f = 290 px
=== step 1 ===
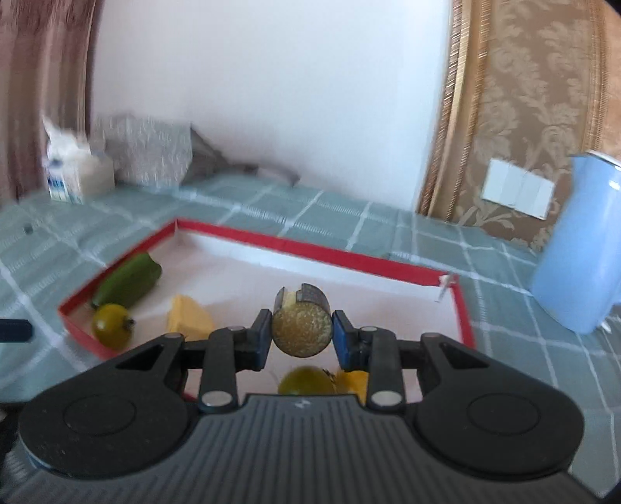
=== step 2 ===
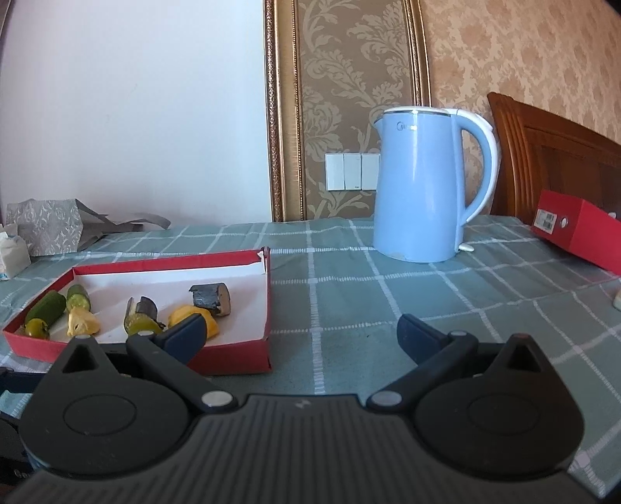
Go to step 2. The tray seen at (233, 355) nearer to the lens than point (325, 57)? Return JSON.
{"value": true}
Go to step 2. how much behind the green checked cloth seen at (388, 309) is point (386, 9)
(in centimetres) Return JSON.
{"value_cm": 24.1}
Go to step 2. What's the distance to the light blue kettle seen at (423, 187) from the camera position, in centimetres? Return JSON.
{"value_cm": 39.2}
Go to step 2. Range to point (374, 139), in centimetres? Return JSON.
{"value_cm": 66.0}
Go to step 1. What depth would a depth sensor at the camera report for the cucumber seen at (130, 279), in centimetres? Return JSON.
{"value_cm": 22.2}
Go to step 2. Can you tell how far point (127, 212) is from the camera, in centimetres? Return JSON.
{"value_cm": 78.5}
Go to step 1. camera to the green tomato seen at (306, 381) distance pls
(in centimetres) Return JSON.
{"value_cm": 15.9}
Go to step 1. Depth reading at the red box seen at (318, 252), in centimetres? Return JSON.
{"value_cm": 30.0}
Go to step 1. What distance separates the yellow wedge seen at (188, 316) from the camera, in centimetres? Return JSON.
{"value_cm": 19.7}
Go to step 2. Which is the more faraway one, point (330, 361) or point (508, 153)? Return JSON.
{"value": "point (508, 153)"}
